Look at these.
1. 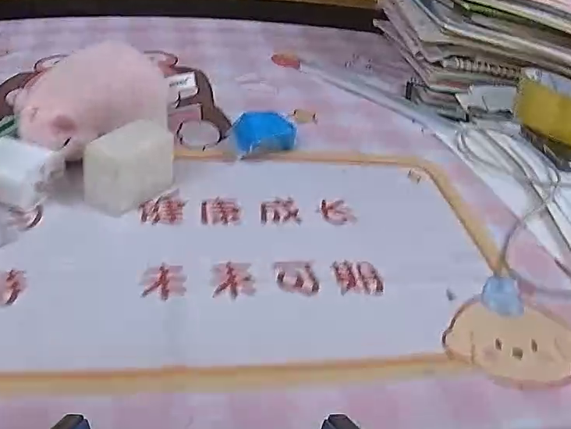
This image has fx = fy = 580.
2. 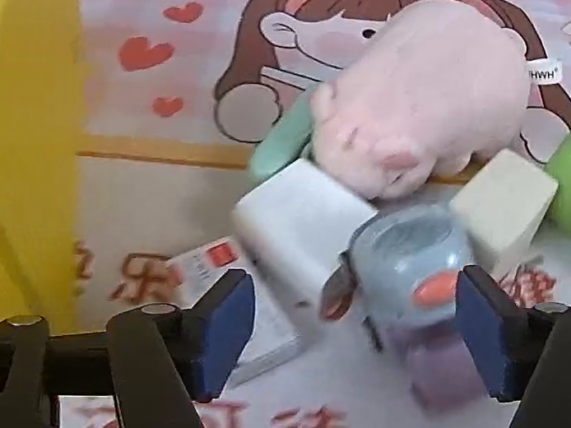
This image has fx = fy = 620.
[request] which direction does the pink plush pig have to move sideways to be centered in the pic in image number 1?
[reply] right
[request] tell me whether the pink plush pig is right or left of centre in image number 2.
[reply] right
